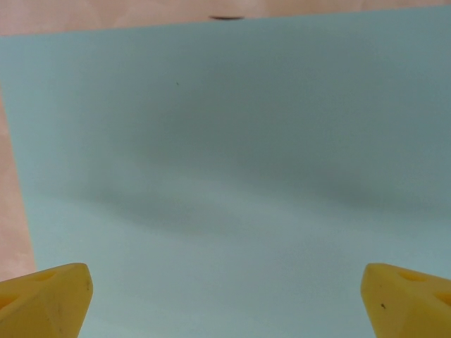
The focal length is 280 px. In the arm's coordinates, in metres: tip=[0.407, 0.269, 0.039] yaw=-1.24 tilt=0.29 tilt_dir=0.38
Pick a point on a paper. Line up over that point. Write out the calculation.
Paper: at (233, 175)
Where the gripper would land: (227, 239)
Offset right in the picture ≈ 0.002 m
Offset up in the picture ≈ 0.029 m
Picture right, in the arm's axes = (cos(yaw), sin(yaw)) = (cos(-1.24), sin(-1.24)) = (0.325, -0.946)
Picture up, in the arm's axes = (-sin(yaw), cos(yaw)) = (0.946, 0.325)
Move = offset right · picture right + offset up · picture up = 0.002 · (0.325, -0.946) + 0.029 · (0.946, 0.325) = (0.028, 0.008) m
New position = tip + move = (0.407, 0.269) + (0.028, 0.008) = (0.435, 0.277) m
Length of the move = √(0.028² + 0.008²) = 0.029 m
Lined up already (within 0.02 m)? 0.029 ≥ 0.02, so no
